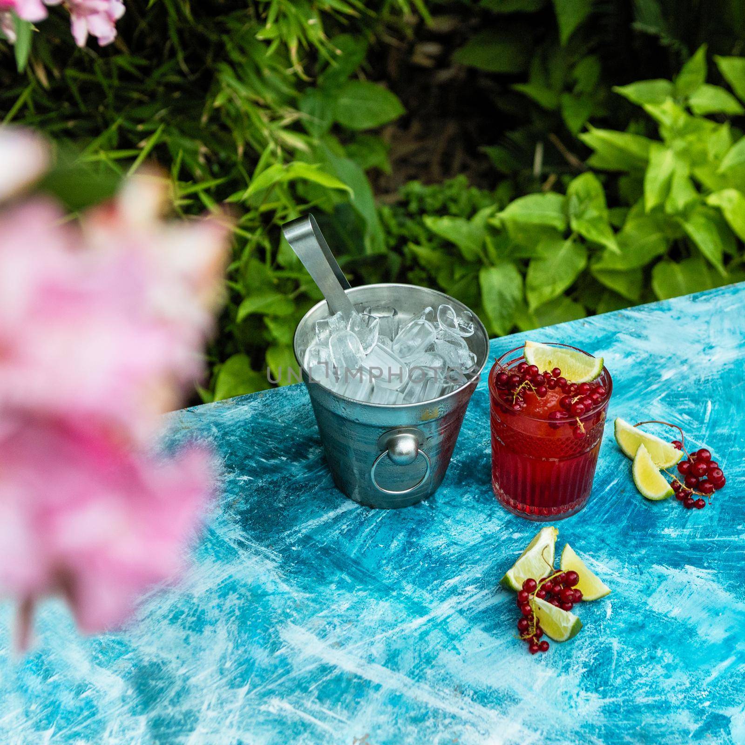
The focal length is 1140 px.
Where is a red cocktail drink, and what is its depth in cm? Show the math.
Location: (544, 436)
Opposite edges: (547, 518), (551, 346)
Size in the image = √((551 − 547)² + (518 − 346)²) = 172 px
True size ≈ 11.7 cm
Distance = focal length × true size ÷ size in the image = 1140 × 11.7 ÷ 172 = 77.5 cm
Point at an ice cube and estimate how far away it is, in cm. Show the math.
Location: (385, 368)
Opposite edges: (370, 351), (402, 386)
Size in the image = √((402 − 370)² + (386 − 351)²) = 47 px
True size ≈ 3.1 cm
Distance = focal length × true size ÷ size in the image = 1140 × 3.1 ÷ 47 = 75.2 cm
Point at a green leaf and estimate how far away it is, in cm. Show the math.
Location: (294, 176)
Opposite edges: (251, 179), (342, 181)
Size in the image = √((342 − 251)² + (181 − 179)²) = 91 px
True size ≈ 8.2 cm
Distance = focal length × true size ÷ size in the image = 1140 × 8.2 ÷ 91 = 102.7 cm
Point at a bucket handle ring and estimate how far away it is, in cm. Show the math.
Location: (402, 457)
Opposite edges: (393, 495), (409, 430)
Size in the image = √((409 − 393)² + (495 − 430)²) = 67 px
True size ≈ 4.3 cm
Distance = focal length × true size ÷ size in the image = 1140 × 4.3 ÷ 67 = 73.2 cm
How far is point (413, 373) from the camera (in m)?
0.775
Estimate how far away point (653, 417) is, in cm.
88.7
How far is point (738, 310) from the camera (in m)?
1.007
